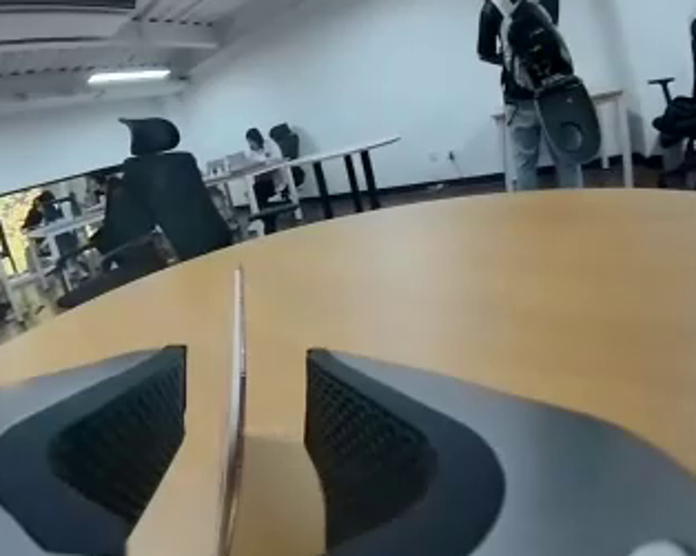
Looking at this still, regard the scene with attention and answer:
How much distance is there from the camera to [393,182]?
4.073m

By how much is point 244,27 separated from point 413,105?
2689mm

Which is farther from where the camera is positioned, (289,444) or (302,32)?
(302,32)

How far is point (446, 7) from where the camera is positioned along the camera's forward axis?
9.221ft

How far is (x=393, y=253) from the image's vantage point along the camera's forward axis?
480mm

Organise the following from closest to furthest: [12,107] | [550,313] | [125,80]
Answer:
[550,313] < [12,107] < [125,80]

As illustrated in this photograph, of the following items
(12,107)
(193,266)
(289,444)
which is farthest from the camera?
(12,107)

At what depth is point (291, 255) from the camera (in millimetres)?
539

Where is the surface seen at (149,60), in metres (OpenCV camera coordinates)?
(-3.035, -3.400, 3.879)

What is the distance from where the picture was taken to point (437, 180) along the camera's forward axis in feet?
12.530

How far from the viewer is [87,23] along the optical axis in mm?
1929

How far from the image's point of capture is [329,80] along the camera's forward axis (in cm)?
371.7

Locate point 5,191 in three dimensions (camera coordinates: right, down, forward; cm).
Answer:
(-491.5, -98.9, 310.9)

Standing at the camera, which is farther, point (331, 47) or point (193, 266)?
point (331, 47)

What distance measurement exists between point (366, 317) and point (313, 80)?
428.9 centimetres

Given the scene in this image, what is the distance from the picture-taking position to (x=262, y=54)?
3838 millimetres

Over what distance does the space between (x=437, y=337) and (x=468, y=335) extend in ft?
0.086

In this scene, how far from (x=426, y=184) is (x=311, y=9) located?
102.51 inches

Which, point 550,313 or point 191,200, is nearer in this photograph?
point 550,313

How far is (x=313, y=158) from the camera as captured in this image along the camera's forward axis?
249.5 cm

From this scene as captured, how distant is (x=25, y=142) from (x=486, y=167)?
6331mm

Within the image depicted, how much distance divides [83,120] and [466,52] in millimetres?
5612

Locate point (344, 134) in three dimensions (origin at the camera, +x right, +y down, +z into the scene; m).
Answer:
(0.018, -1.794, 4.003)
